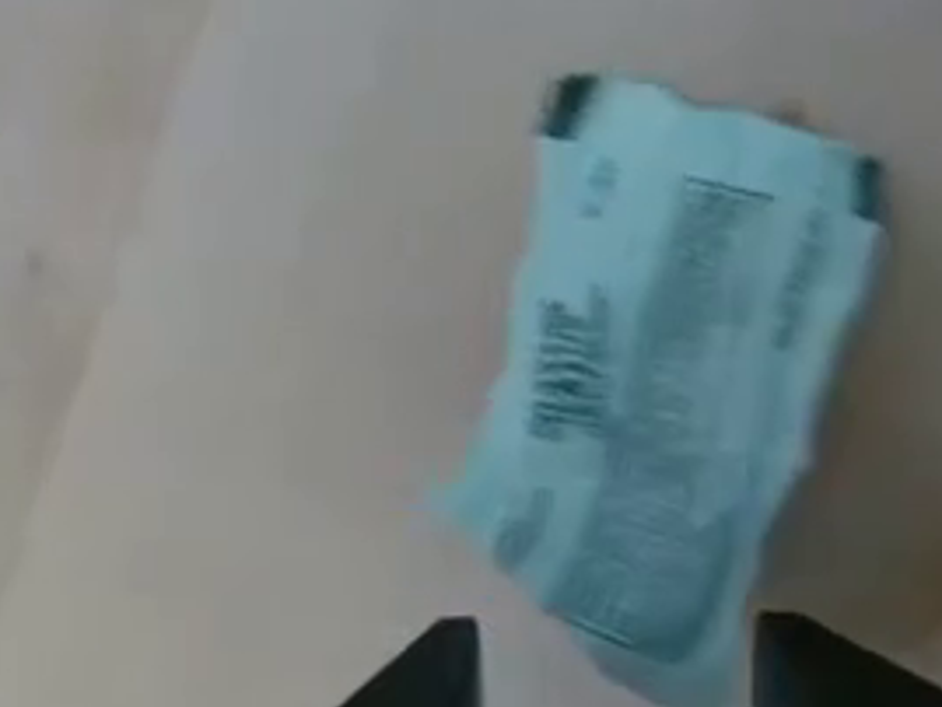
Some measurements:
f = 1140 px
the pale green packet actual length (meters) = 0.050
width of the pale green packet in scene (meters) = 0.029
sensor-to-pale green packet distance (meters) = 0.101
